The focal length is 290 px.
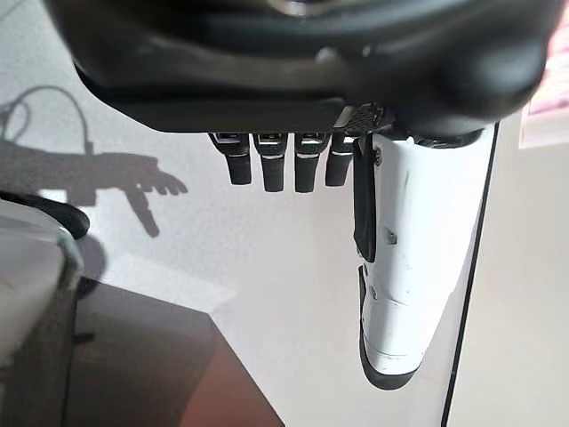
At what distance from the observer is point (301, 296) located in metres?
0.89

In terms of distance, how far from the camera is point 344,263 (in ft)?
3.32

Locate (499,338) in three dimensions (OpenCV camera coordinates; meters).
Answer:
(1.003, 0.629, 1.397)

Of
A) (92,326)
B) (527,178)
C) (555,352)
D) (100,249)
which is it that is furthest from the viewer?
(527,178)

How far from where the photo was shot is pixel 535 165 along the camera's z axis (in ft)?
5.93

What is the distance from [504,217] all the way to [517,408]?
97.7 cm

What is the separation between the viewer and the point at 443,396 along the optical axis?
1.48m

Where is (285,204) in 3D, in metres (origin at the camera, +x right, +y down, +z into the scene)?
(-0.019, -0.013, 0.837)

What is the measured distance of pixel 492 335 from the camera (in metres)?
1.41

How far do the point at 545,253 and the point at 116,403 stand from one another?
6.336ft

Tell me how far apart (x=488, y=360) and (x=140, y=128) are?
171.4 cm

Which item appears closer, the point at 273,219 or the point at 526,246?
the point at 273,219

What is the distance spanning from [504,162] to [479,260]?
0.75m

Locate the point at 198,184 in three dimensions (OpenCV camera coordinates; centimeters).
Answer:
(-21.4, -5.5, 66.2)

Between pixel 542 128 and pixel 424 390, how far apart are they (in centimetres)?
184.7

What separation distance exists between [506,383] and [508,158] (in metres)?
1.36

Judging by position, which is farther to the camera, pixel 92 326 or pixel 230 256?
pixel 230 256

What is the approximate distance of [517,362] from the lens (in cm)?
131.9

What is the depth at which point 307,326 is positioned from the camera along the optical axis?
0.90 metres

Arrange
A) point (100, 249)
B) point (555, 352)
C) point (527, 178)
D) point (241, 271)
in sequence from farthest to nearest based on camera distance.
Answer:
point (527, 178) → point (555, 352) → point (241, 271) → point (100, 249)

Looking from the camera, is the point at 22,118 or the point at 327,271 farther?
the point at 327,271

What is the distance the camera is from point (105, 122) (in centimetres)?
54.4

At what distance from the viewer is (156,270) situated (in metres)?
0.60
